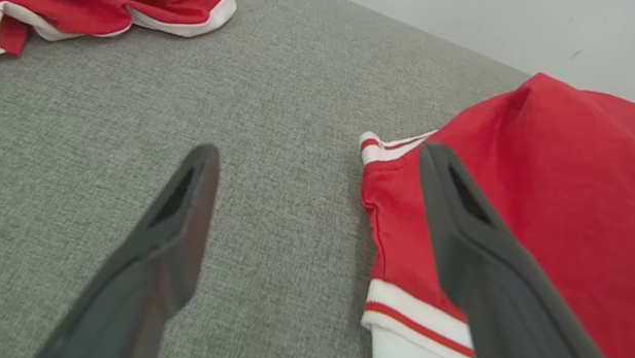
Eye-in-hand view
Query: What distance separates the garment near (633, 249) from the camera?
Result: 22.3 cm
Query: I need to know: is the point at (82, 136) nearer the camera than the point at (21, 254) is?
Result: No
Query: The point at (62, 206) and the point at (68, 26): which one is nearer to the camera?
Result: The point at (62, 206)
